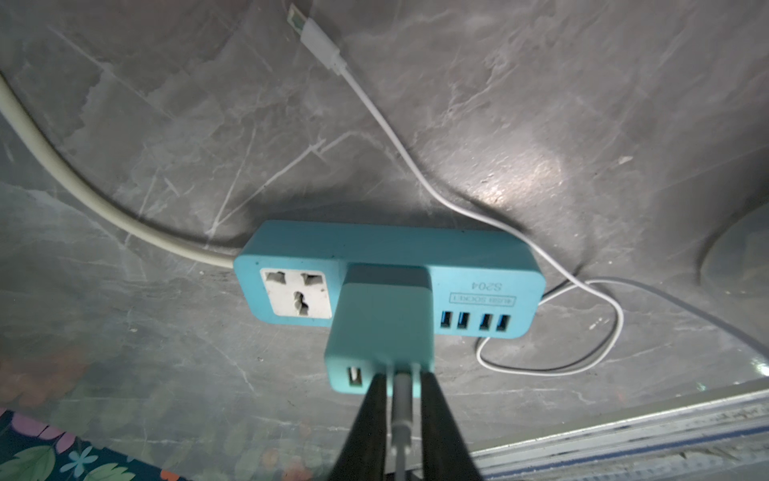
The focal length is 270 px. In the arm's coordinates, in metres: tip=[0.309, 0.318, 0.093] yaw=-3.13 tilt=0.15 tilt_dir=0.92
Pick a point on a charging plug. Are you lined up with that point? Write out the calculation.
Charging plug: pixel (380, 338)
Where the gripper would land: (398, 388)
Offset right in the picture ≈ -0.008 m
Offset up in the picture ≈ 0.012 m
Picture right, in the arm's axes = (cos(yaw), sin(yaw)) = (cos(-3.13), sin(-3.13)) = (-1.000, -0.012)
Picture up, in the arm's axes = (-sin(yaw), cos(yaw)) = (0.012, -1.000)
Move = offset right * picture right + offset up * picture up = -0.008 * (-1.000, -0.012) + 0.012 * (0.012, -1.000) = (0.008, -0.012) m
New position = tip + move = (0.309, 0.318) + (0.008, -0.012) = (0.317, 0.306) m
Distance to move = sqrt(0.008^2 + (-0.012)^2) = 0.014 m
Lined up (within 0.02 m)? 0.014 < 0.02, so yes
